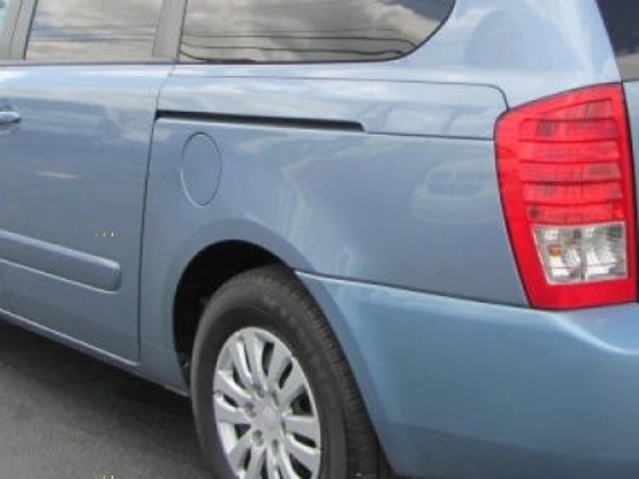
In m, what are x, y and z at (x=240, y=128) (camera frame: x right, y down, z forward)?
(-0.21, -0.29, 3.20)

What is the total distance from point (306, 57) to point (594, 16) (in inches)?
32.0

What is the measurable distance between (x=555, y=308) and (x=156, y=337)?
148 centimetres

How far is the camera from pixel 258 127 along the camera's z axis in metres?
3.14

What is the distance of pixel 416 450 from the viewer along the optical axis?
285 cm

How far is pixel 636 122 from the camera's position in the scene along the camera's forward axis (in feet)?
8.44

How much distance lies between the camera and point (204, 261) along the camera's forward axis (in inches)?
135

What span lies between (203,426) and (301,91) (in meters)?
1.05

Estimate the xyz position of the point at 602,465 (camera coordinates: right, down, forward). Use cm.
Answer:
(60, 48, 260)

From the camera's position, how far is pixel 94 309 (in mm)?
3912

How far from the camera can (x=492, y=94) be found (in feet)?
8.70

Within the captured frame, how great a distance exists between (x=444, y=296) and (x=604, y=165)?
1.52 ft

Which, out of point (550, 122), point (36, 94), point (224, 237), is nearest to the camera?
point (550, 122)

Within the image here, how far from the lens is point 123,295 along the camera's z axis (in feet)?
12.3

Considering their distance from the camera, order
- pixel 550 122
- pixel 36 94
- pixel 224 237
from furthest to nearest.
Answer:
pixel 36 94 → pixel 224 237 → pixel 550 122

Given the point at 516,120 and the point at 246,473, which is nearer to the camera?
the point at 516,120

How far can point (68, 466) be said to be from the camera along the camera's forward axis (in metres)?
3.99

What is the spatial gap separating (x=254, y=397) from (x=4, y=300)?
153 centimetres

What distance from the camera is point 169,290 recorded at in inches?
139

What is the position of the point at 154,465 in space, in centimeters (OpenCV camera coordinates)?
(-52, 71, 398)

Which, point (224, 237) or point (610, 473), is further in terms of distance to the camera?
point (224, 237)

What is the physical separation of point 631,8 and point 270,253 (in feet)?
3.59

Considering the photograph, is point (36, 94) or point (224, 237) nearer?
point (224, 237)
